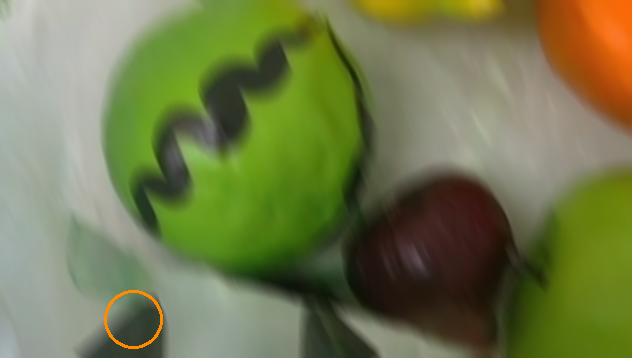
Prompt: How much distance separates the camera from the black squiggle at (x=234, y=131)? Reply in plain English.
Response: I'd say 17.1 centimeters.

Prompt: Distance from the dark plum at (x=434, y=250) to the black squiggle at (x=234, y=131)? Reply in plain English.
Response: Looks like 6.9 centimeters.

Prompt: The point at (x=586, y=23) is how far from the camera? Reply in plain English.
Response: The camera is 19.0 centimeters from the point at (x=586, y=23).

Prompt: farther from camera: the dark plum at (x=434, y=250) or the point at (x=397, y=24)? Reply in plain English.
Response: Probably the point at (x=397, y=24).

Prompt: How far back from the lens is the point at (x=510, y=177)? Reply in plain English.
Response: Roughly 23.5 centimeters from the viewpoint.

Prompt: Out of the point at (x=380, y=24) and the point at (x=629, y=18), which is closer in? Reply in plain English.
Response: It's the point at (x=629, y=18).

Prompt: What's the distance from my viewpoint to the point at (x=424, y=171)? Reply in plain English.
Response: The camera is 23.9 centimeters from the point at (x=424, y=171).

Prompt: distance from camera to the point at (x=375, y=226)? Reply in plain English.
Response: About 21.1 centimeters.

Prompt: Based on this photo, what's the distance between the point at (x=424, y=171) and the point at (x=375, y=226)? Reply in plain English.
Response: It's about 3.8 centimeters.

